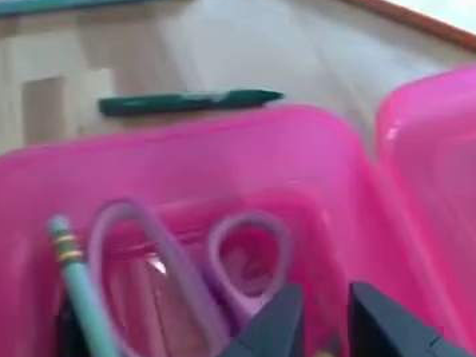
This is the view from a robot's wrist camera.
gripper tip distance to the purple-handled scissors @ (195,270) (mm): 64
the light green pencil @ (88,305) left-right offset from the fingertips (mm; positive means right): -70
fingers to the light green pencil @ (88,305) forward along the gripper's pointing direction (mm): 21
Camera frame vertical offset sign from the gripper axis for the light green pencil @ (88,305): down
